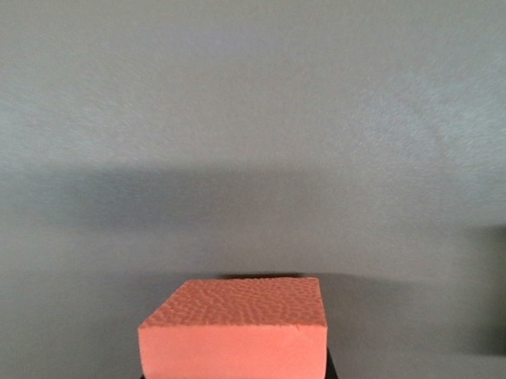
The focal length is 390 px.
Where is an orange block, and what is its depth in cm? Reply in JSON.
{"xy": [233, 349], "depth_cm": 11.7}
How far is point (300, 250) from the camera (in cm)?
18.5
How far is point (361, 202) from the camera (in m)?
0.179
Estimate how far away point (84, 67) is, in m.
0.183
